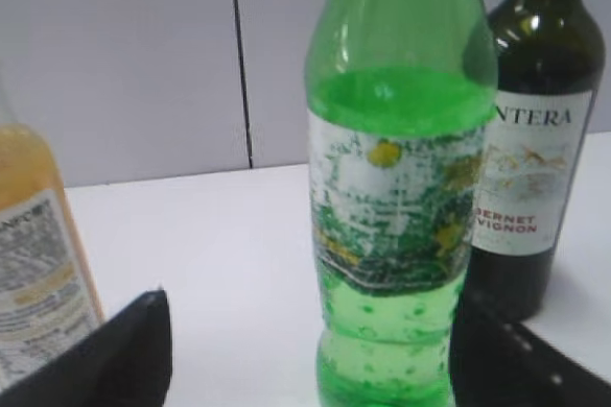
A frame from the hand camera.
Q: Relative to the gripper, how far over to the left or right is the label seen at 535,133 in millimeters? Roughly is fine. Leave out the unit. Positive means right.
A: 99
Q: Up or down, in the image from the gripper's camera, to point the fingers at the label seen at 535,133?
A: up
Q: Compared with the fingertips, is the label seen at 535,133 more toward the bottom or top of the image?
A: top
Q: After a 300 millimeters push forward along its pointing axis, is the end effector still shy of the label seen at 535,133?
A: no
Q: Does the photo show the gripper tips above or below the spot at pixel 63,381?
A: above
